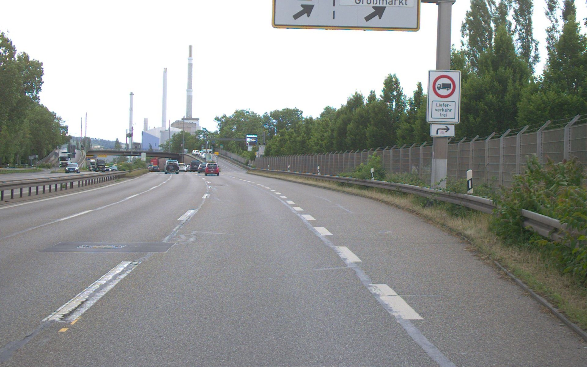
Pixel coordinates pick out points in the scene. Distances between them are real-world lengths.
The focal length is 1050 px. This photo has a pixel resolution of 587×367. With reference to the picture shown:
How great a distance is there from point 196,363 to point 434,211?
2257 cm

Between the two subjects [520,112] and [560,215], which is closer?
[560,215]

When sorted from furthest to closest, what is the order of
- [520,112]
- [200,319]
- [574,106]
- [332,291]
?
[520,112], [574,106], [332,291], [200,319]

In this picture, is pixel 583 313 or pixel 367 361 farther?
pixel 583 313

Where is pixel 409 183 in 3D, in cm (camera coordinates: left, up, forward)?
(-451, -15, 4013)

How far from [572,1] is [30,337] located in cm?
6663

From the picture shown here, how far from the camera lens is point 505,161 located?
86.5 feet

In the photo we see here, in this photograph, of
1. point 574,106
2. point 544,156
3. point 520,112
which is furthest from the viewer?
point 520,112

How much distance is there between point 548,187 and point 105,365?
10.2 m

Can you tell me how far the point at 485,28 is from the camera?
79.5m

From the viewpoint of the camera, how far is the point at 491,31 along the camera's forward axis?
79.8m

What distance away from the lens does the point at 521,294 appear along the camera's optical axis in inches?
478

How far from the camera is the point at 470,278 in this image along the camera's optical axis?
13.8 m

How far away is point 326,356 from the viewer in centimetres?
822

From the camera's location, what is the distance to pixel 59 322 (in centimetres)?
999

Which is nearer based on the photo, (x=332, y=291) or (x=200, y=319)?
(x=200, y=319)

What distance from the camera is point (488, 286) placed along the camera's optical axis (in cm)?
1294

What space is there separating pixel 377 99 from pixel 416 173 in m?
33.1

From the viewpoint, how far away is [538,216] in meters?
16.0

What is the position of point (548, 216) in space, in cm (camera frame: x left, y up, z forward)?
(-380, -54, 1549)

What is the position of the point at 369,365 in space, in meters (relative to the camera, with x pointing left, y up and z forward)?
(-0.58, -1.39, 7.86)

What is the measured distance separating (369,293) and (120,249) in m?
7.15

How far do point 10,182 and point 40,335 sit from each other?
35.7 metres
